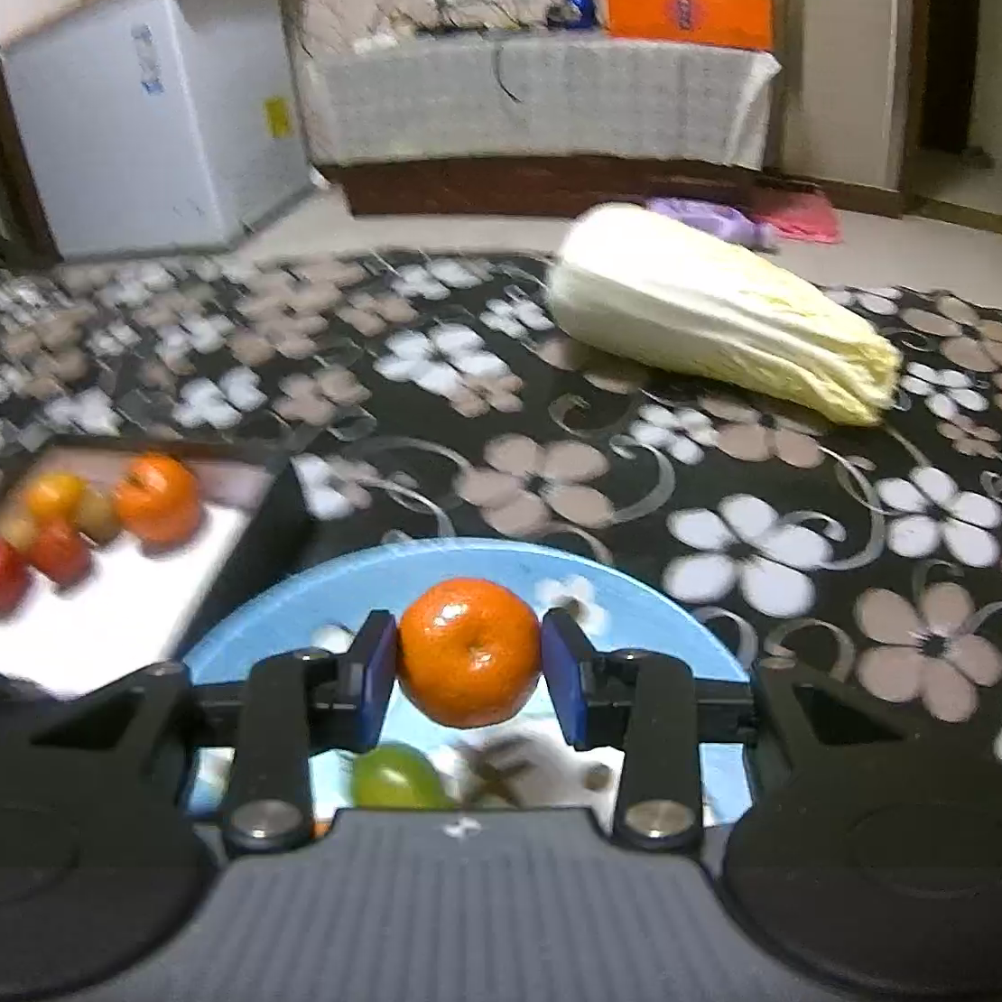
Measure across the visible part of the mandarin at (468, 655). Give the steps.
Physical size ≈ 3.3 cm
Endpoints: (468, 577), (468, 728)
Apparent size = 728 - 577 = 151 px
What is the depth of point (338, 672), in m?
0.103
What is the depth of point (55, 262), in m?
2.044
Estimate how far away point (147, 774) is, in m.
0.062
